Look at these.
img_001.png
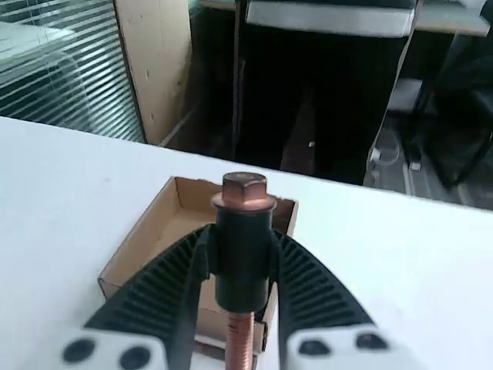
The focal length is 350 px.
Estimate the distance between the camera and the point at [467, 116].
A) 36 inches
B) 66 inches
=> B)
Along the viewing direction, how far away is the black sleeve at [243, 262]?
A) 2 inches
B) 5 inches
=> B)
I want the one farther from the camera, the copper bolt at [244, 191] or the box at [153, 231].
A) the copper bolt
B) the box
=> B)
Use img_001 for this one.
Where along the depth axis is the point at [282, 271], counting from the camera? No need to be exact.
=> 4 inches
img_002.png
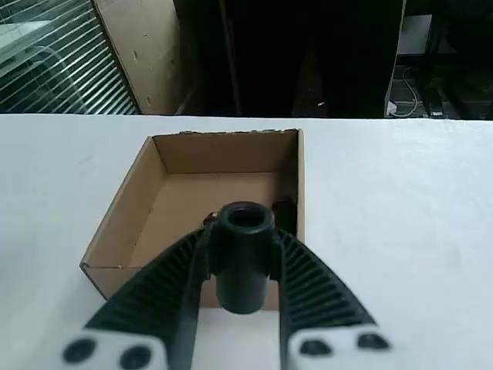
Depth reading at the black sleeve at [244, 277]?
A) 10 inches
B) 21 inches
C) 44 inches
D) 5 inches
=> D)
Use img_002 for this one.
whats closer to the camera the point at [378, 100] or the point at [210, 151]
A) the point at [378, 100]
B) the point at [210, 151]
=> B)
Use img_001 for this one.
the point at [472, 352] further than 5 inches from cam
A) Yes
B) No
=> A)
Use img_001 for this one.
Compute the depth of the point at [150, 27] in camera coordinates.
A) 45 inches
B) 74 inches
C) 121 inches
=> A)
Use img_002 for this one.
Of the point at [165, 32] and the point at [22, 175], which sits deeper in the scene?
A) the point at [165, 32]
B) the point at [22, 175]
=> A)
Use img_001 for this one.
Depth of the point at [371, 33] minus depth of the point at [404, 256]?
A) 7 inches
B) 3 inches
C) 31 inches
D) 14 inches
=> D)
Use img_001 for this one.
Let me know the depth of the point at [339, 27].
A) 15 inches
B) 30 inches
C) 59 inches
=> B)
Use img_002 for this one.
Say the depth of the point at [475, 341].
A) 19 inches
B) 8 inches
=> B)
